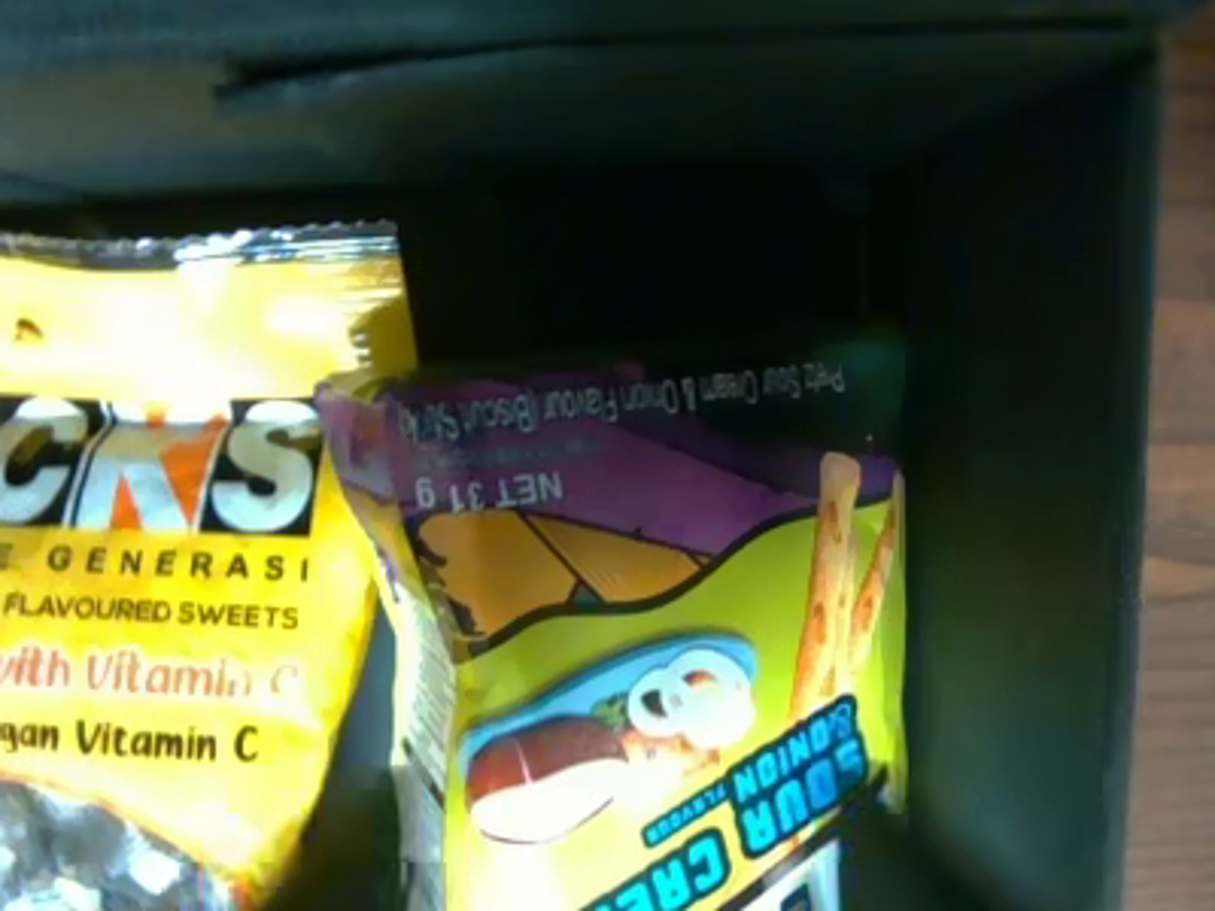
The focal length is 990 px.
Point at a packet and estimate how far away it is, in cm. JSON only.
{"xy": [633, 514], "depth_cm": 12.6}
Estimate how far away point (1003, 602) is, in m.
0.119
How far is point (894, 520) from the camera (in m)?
0.138
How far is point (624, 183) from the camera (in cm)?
14.9
